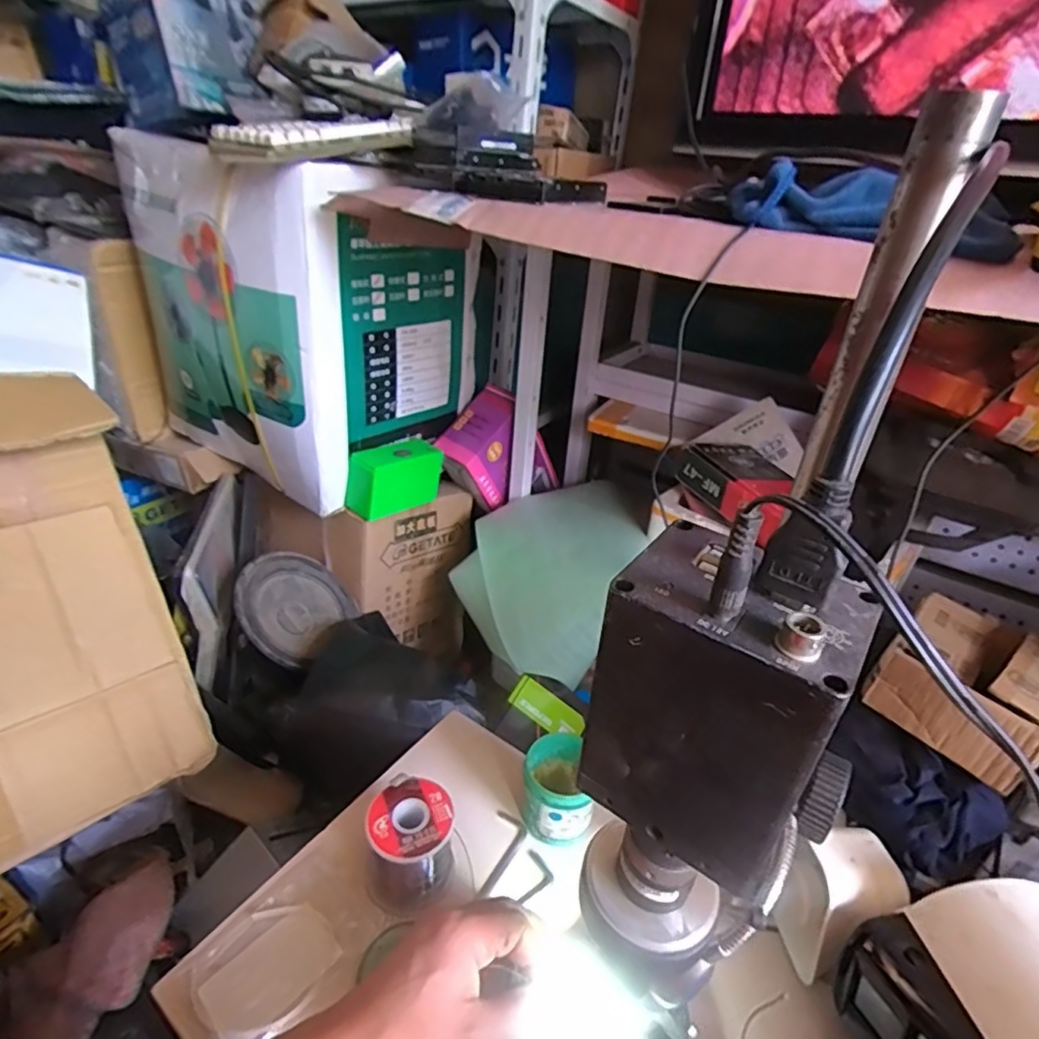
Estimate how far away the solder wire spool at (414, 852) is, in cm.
44.6
